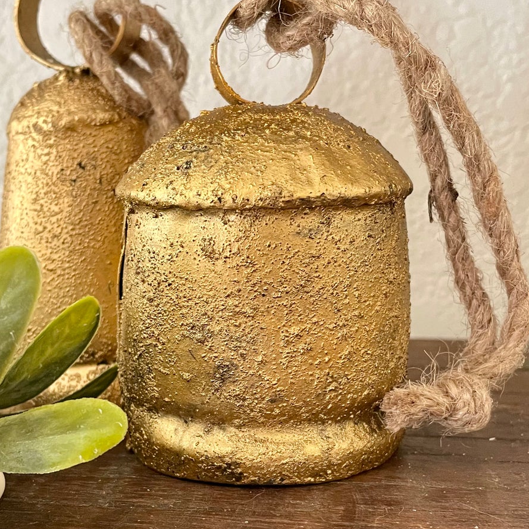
Query: The bell's domed top @ 265,162 is bigger or the gold metal bell @ 262,293 is bigger? Tell me briefly.
Result: Larger one: the gold metal bell.
Query: Width across the gold metal bell @ 262,293, please. Answer in a sentence.
Result: It's about 6.4 cm across.
Query: Work out which of the bell's domed top @ 265,162 and the bell metal loop @ 34,2 is closer to the camera. Answer in a sentence.
Result: The closer one is the bell's domed top.
Query: Give me the range from the camera to the knotted jute rope @ 425,108. Tell me briefly.
Result: About 31.5 cm from the camera.
